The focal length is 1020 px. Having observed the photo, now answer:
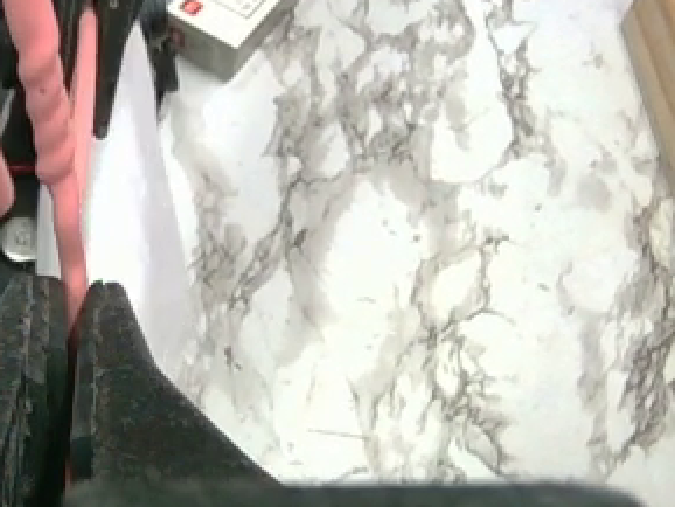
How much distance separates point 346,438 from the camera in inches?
21.64

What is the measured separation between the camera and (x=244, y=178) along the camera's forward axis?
62.0cm

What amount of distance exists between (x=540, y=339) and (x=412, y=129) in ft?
0.503

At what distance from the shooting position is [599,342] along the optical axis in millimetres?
612

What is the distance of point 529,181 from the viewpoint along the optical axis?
66.2 cm

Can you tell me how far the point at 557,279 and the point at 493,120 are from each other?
0.116 m

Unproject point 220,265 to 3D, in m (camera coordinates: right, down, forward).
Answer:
(-0.069, 0.007, 0.586)

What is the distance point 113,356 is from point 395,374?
1.551ft

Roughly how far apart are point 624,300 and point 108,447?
0.575m

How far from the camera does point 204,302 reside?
57.1 cm

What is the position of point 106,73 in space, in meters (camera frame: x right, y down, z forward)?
(-0.054, -0.042, 0.230)

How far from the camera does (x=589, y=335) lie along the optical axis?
0.613m

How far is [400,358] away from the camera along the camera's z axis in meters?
0.580

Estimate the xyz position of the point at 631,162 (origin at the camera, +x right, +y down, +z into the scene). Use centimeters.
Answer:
(17.9, -5.9, 68.6)

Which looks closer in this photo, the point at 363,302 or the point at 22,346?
the point at 22,346

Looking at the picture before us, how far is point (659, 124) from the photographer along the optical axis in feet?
2.288

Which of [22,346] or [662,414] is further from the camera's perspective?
[662,414]

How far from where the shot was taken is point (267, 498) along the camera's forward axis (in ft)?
0.113

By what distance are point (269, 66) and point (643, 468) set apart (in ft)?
1.049

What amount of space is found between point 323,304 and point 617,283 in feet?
0.570
